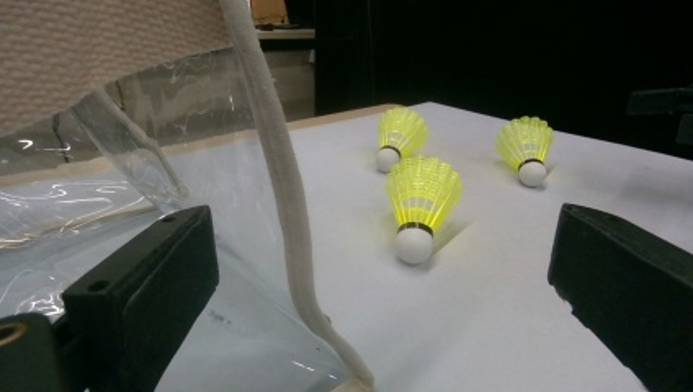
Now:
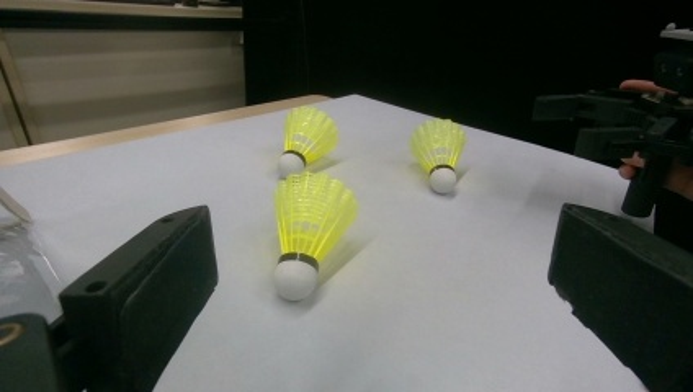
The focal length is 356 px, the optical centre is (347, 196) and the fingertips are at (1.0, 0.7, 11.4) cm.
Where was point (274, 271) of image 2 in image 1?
[395, 238]
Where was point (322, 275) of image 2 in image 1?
[432, 247]
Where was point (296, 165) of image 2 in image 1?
[393, 159]
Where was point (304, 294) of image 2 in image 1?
[423, 258]
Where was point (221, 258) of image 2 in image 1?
[342, 231]
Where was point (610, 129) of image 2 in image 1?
out of view
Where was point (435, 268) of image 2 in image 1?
[536, 247]
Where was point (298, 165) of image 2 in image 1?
[395, 159]
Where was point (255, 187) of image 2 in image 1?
[358, 177]
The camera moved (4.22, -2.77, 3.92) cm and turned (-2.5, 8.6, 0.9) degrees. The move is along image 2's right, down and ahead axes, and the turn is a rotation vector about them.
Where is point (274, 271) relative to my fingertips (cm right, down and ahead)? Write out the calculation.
Match in image 1: (395, 238)
Lens distortion: small
Corrected for the turn = (395, 238) rotated by (2.5, -8.6, -0.9) degrees = (342, 222)
Parallax in x = 342 - 274 = 68 px
Pixels from centre = 342 - 347 = -5 px
Depth = (focal length * move right - pixels from centre * move ahead) / parallax = (356 * 4.22 - (-5) * 3.92) / 68 = (1502.32 - (-19.6)) / 68 = 1521.92 / 68 = 22.4 cm
Right of the camera = (x - centre x) * depth / focal length = (274 - 347) * 22.4 / 356 = -4.6 cm
Down from the camera = (y - centre y) * depth / focal length = (271 - 196) * 22.4 / 356 = 4.7 cm
Offset = (right, down, depth) - fingertips = (-4.6, 4.7, 22.4) - (1.0, 0.7, 11.4) = (-5.6, 4.0, 11.0) cm
Between the fingers? no
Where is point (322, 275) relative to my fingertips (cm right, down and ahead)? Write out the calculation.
Match in image 1: (432, 247)
Lens distortion: small
Corrected for the turn = (432, 247) rotated by (2.5, -8.6, -0.9) degrees = (377, 229)
Parallax in x = 377 - 322 = 55 px
Pixels from centre = 377 - 347 = 30 px
Depth = (focal length * move right - pixels from centre * move ahead) / parallax = (356 * 4.22 - 30 * 3.92) / 55 = (1502.32 - 117.6) / 55 = 1384.72 / 55 = 25.2 cm
Right of the camera = (x - centre x) * depth / focal length = (322 - 347) * 25.2 / 356 = -1.8 cm
Down from the camera = (y - centre y) * depth / focal length = (275 - 196) * 25.2 / 356 = 5.6 cm
Offset = (right, down, depth) - fingertips = (-1.8, 5.6, 25.2) - (1.0, 0.7, 11.4) = (-2.8, 4.9, 13.8) cm
Between the fingers? no
